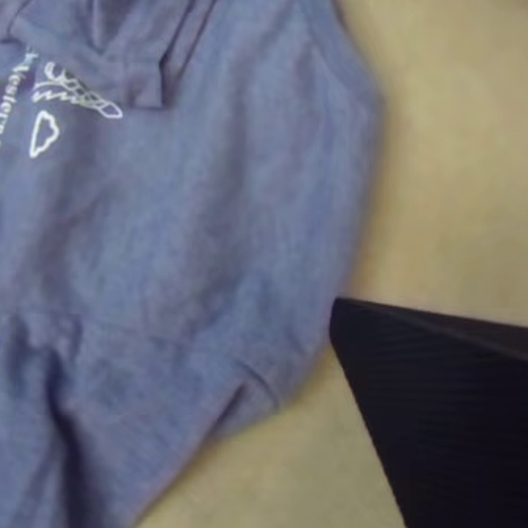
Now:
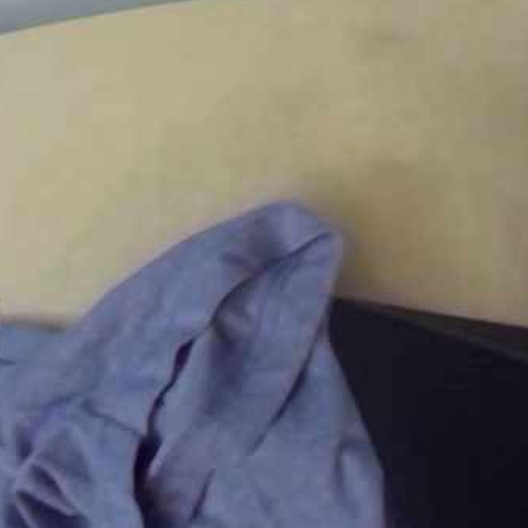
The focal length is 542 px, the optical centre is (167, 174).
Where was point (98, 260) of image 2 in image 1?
out of view
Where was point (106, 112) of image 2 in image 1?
out of view
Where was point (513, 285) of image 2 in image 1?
out of view
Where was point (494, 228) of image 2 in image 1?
out of view
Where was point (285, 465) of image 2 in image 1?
out of view
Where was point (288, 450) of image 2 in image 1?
out of view
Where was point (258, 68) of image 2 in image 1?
out of view
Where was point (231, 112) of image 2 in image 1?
out of view
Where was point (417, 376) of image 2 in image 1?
on the gripper
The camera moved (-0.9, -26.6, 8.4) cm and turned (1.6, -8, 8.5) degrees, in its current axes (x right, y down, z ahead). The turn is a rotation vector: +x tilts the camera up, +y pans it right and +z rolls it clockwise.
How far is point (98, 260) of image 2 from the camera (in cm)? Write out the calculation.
Same point in image 1: out of view, so can't triangulate
Depth by eye ≈ 26.8 cm
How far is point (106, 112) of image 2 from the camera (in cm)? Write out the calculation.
Same point in image 1: out of view, so can't triangulate
Depth by eye ≈ 29.4 cm
